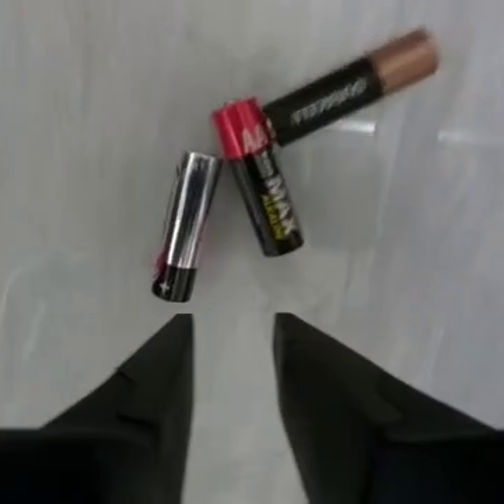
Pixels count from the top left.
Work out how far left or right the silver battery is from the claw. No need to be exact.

left: 11mm

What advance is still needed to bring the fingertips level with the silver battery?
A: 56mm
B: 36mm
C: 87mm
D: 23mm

B

